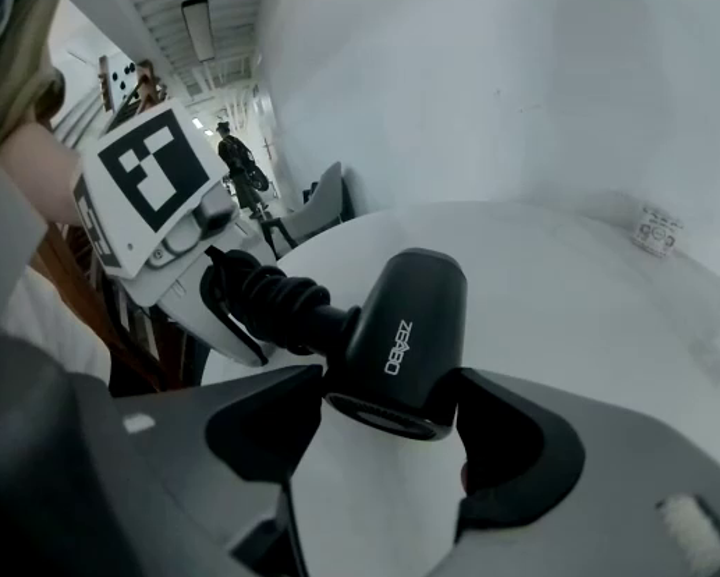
<question>Is the point at 350,173 located more distant from the camera compared to the point at 524,166?</question>
<answer>yes</answer>
<question>Could you check which is nearer to the camera, the point at 249,354 or the point at 520,142?</question>
<answer>point at 249,354</answer>
<question>Of the point at 366,160 and the point at 447,186, which one is farther from the camera?</question>
<answer>point at 366,160</answer>
<question>I'd like to know the distance between the point at 249,354 and the point at 447,186. Use centimetres. Number only.</question>
<answer>62.1</answer>
<question>Depth of the point at 241,120 from the viewer in centimetres? Number only.</question>
<answer>341.3</answer>
